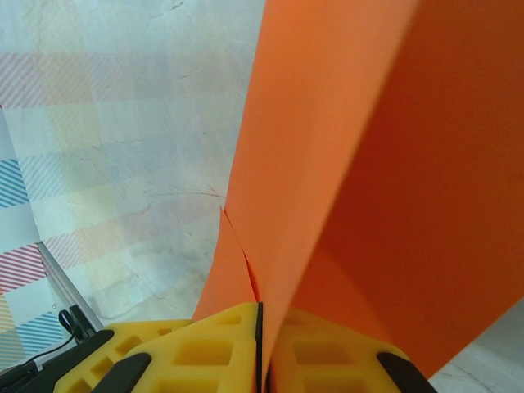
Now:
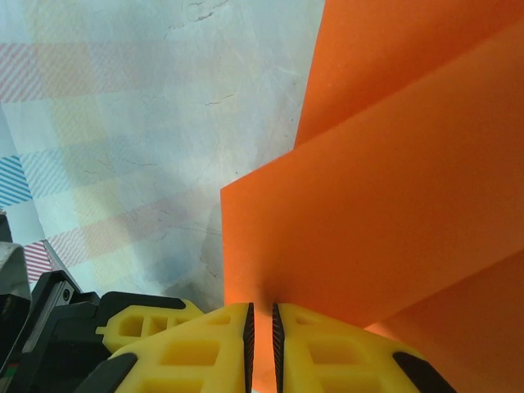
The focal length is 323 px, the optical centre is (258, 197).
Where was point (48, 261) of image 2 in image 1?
[42, 264]
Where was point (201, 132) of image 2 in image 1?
[177, 102]
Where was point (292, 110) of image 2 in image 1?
[241, 72]
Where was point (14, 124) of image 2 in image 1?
[14, 126]
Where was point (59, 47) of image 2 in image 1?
[60, 45]
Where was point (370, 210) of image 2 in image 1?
[291, 135]
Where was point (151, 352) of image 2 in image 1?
on the gripper
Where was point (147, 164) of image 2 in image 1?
[134, 140]
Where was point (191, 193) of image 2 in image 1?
[170, 159]
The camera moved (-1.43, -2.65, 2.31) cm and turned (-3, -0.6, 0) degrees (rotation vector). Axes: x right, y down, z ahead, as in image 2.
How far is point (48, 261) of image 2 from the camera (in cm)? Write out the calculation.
Same point in image 1: (42, 264)
Lens distortion: small
With the camera's turn undone = (42, 264) rotated by (3, 0.6, 0) degrees = (49, 246)
Shift in y = 246 - 261 = -15 px
Pixels from centre = 246 - 197 = 49 px
Depth = (focal length * move down - pixels from centre * move ahead) / shift = (323 * (-2.65) - 49 * 2.31) / (-15) = (-855.95 - 113.19) / (-15) = -969.14 / (-15) = 64.6 cm
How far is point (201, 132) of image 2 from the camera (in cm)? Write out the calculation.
Same point in image 1: (177, 102)
Lens distortion: small
With the camera's turn undone = (177, 102) rotated by (3, 0.6, 0) degrees = (179, 84)
Shift in y = 84 - 132 = -48 px
Pixels from centre = 84 - 197 = -113 px
Depth = (focal length * move down - pixels from centre * move ahead) / shift = (323 * (-2.65) - (-113) * 2.31) / (-48) = (-855.95 - (-261.03)) / (-48) = -594.92 / (-48) = 12.4 cm
